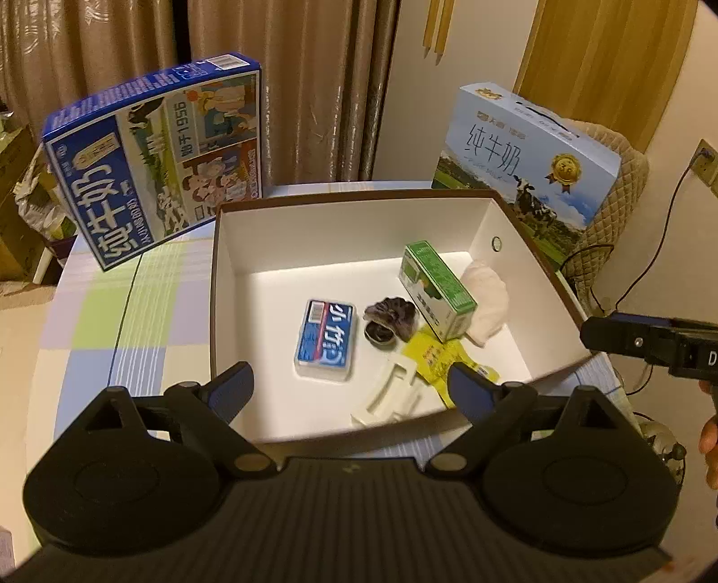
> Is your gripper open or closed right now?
It is open.
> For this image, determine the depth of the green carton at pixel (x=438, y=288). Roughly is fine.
360 millimeters.
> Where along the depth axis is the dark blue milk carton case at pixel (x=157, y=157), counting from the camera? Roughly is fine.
333 millimeters.
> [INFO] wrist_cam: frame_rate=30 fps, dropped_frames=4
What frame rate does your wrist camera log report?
The log reports a frame rate of 30 fps.
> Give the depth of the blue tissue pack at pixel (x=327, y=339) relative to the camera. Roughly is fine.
340 millimeters.
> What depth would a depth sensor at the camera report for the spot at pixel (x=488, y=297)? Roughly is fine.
386 millimeters.
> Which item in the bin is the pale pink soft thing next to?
The pale pink soft thing is next to the green and white carton.
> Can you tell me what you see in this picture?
A white bin holding several small items, including a blue and white pack, a green and white carton and a yellow packet, sits on a checked tablecloth with two milk cartons behind it and a black gripper in front.
